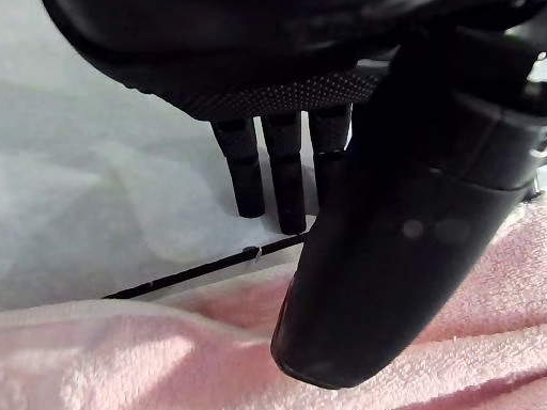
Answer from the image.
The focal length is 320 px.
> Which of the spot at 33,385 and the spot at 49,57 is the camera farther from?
The spot at 49,57, it's more distant.
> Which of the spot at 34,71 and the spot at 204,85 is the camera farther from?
The spot at 34,71, it's more distant.
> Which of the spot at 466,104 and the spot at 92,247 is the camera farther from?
The spot at 92,247, it's more distant.
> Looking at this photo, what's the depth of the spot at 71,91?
Depth: 0.213 metres.
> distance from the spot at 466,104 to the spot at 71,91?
Roughly 0.229 metres in a straight line.
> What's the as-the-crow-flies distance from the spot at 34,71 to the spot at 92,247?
About 0.108 metres apart.
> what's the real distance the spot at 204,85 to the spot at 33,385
Somewhere around 0.143 metres.
